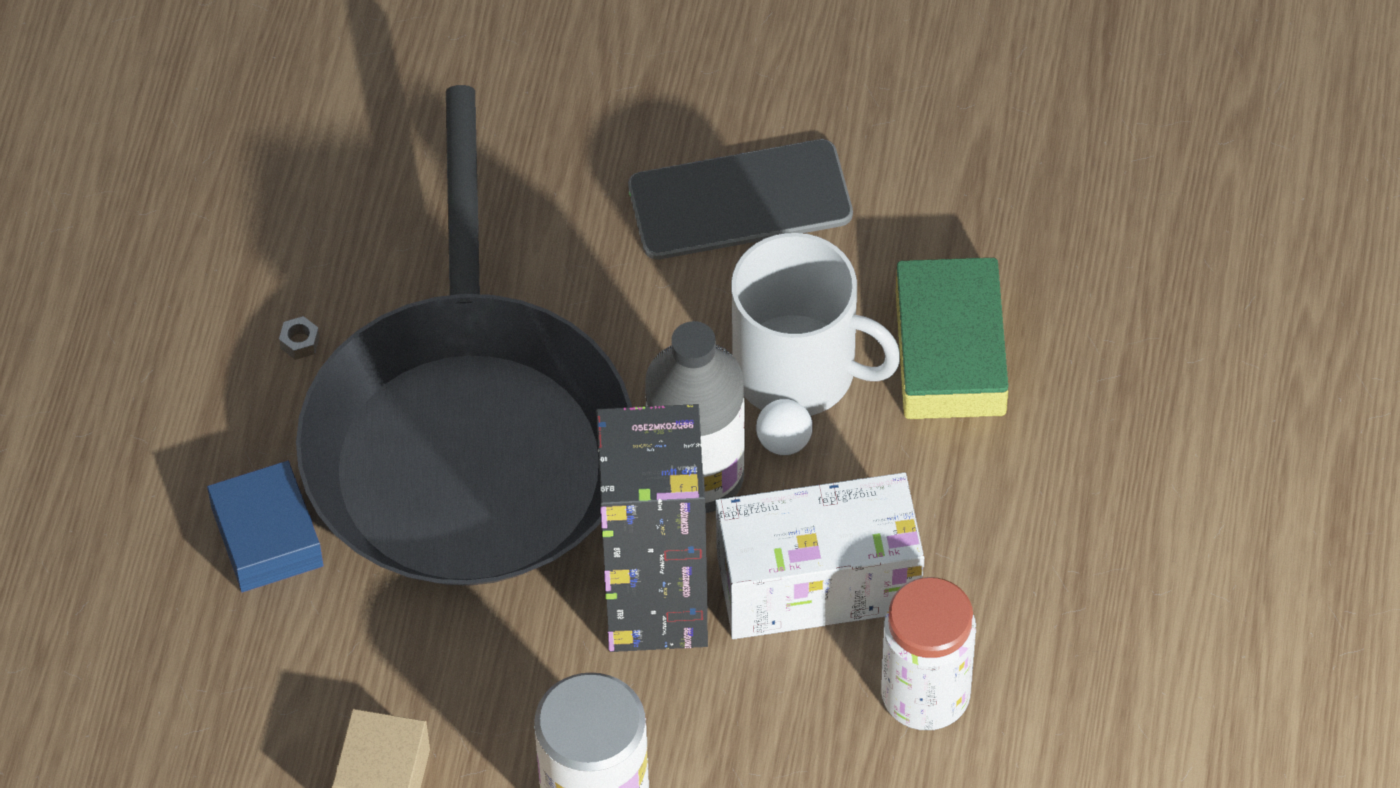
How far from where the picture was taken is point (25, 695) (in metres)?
3.20

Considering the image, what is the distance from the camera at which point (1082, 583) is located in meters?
3.23

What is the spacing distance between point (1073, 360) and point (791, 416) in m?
0.22

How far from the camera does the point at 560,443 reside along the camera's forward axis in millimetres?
3296

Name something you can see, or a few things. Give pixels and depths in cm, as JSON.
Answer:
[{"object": "can", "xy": [591, 734], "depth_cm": 305.3}]

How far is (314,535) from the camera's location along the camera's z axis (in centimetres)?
322.4

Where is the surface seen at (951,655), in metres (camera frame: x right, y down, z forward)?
(0.169, 0.176, 3.092)

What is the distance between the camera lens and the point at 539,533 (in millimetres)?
3257

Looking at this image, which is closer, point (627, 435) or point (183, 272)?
point (627, 435)

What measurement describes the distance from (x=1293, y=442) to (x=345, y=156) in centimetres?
73.5

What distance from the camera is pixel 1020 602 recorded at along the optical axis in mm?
3228

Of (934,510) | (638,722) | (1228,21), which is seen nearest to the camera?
(638,722)

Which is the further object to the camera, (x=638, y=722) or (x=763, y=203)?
(x=763, y=203)

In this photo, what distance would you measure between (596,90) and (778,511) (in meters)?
0.44

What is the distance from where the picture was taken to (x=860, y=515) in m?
3.18

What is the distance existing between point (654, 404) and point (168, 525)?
0.37m

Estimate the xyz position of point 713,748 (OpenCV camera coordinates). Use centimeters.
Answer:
(0.9, 24.4, 317.0)

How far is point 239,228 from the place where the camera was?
11.158 feet
